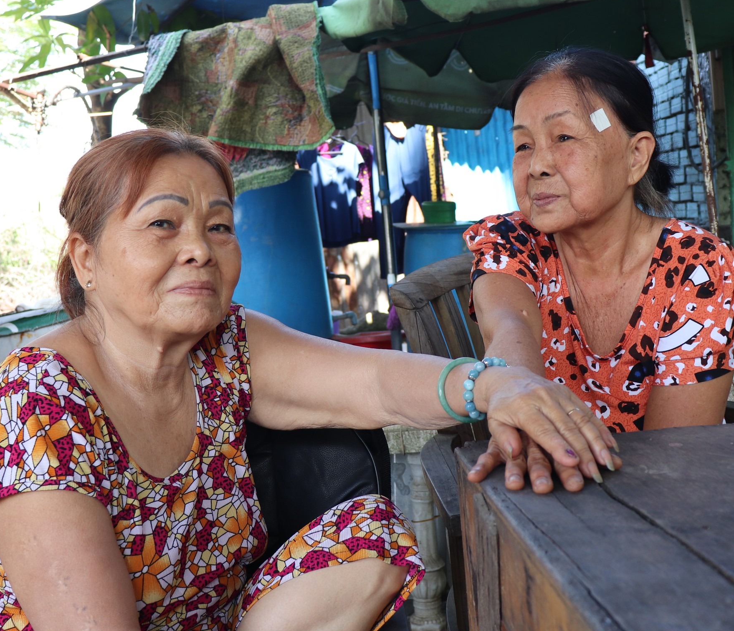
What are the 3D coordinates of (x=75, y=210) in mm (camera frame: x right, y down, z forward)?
(-629, -226, 1496)

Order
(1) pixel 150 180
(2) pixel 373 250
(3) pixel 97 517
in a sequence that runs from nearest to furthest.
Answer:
1. (3) pixel 97 517
2. (1) pixel 150 180
3. (2) pixel 373 250

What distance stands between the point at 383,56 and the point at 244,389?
4085mm

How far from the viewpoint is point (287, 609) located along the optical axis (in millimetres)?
1421

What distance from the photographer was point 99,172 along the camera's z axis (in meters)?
1.45

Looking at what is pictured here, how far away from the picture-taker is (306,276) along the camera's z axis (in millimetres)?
4391

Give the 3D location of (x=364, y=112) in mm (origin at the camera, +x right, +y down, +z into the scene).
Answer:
(-29, -2089, 7159)

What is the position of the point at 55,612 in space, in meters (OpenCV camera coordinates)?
(-0.51, 0.49, 1.14)

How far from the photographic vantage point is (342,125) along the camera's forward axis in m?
5.72

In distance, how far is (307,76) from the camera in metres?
3.36

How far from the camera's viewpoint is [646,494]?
94 cm

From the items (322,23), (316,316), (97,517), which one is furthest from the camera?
(316,316)

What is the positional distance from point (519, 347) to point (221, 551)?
81 centimetres

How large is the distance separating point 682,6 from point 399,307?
216cm

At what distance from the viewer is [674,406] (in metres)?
1.80

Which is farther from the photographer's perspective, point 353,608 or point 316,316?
point 316,316

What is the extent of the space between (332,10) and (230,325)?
215cm

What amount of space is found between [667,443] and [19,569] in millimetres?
1092

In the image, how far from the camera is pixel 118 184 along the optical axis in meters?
1.44

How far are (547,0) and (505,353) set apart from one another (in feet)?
5.59

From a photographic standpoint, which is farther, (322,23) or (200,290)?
(322,23)

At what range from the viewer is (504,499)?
0.97 m

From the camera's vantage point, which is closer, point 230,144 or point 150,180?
point 150,180
